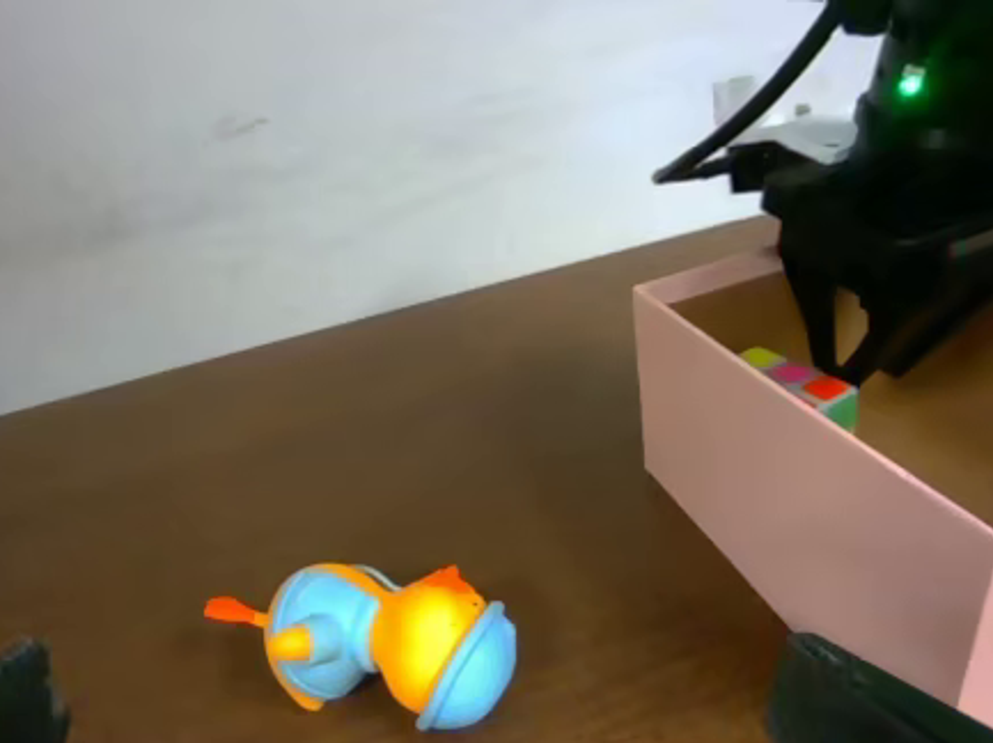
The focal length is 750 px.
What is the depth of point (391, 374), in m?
0.530
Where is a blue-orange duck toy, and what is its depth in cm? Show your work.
Location: (352, 627)
Edge pixels: (264, 643), (514, 649)
Span in pixels = sqrt((514 - 264)^2 + (649 - 643)^2) = 250 px
True span: about 9.4 cm
Distance = focal length * true span / span in pixels = 750 * 9.4 / 250 = 28.2 cm
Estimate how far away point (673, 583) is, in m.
0.315
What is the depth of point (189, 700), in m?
0.321
